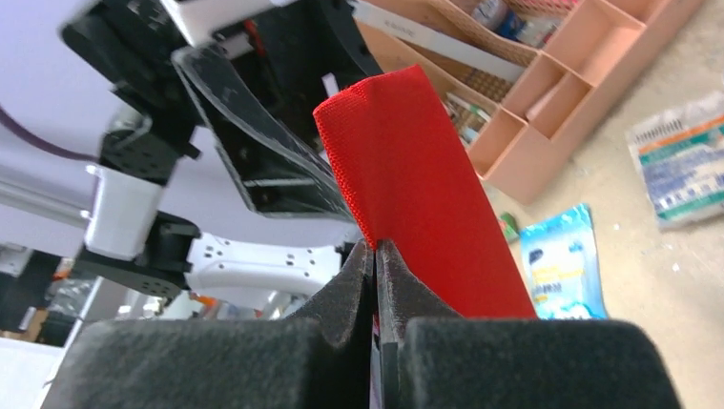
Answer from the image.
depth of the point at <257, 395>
3.1 centimetres
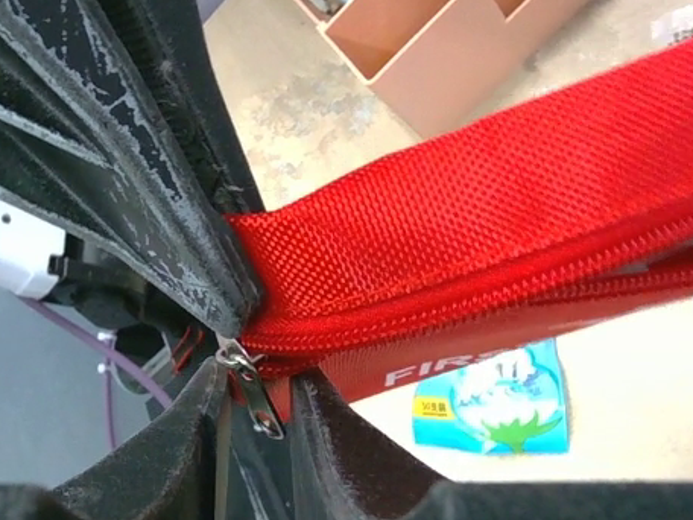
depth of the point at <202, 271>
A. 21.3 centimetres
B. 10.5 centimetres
B. 10.5 centimetres
